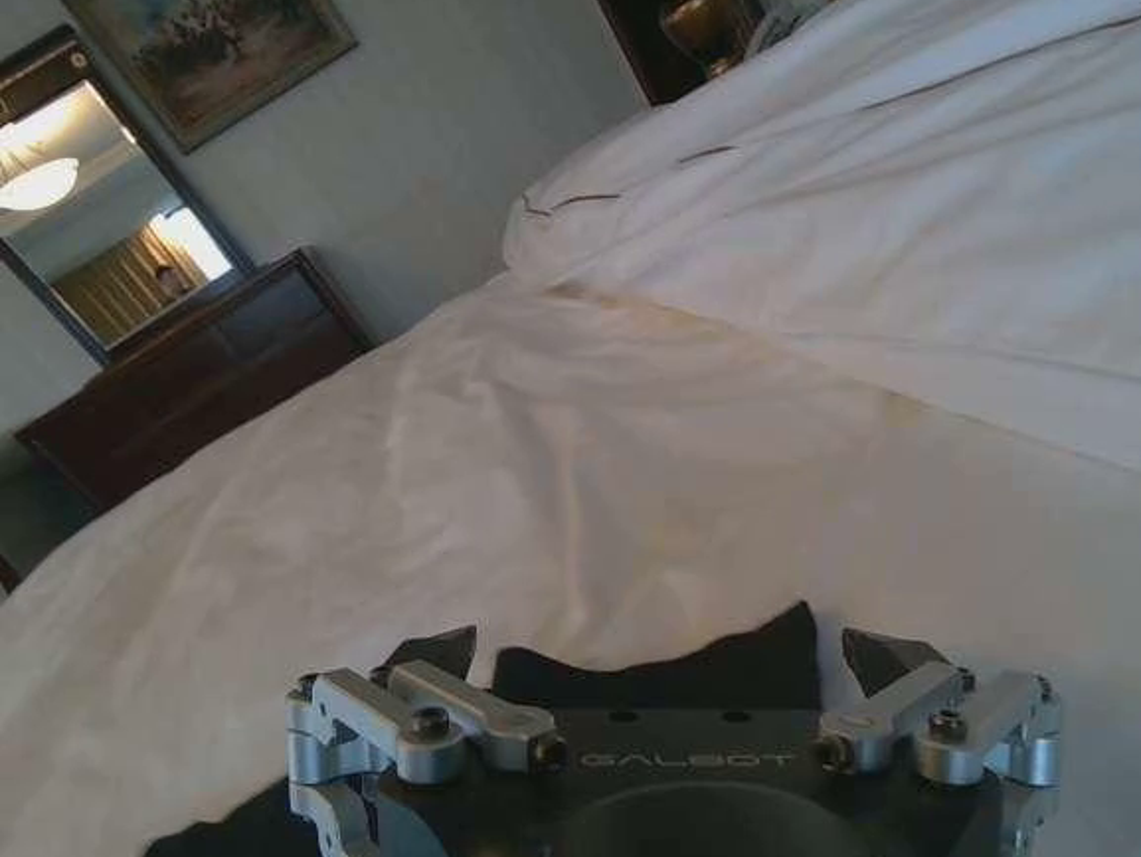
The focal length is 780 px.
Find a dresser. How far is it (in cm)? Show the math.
Pixel: (240, 351)
Edges: (52, 463), (337, 289)
Span in the image = sqrt((337 - 52)^2 + (463 - 289)^2) = 334 px
Physical span: about 115.6 cm
Distance = focal length * physical span / span in the image = 780 * 115.6 / 334 = 270.0 cm
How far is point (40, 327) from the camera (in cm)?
295.1
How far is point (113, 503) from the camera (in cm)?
278.1
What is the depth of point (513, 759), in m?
0.120
